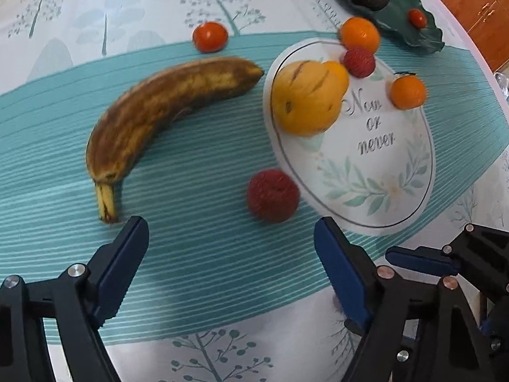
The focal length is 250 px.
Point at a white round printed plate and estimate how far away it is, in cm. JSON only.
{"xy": [385, 188], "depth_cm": 18.6}
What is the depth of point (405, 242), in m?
0.170
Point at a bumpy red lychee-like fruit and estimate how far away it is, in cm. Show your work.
Location: (273, 196)
Edges: (273, 168), (273, 223)
Span in the image = 223 - 168 = 55 px
Physical span ≈ 3.4 cm
Depth = focal length × physical span / span in the image = 250 × 3.4 / 55 = 15.5 cm
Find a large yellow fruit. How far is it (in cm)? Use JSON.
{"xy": [307, 98], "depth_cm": 15.0}
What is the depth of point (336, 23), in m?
0.256
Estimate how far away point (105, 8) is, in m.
0.223
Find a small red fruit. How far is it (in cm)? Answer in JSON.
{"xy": [359, 62], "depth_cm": 20.5}
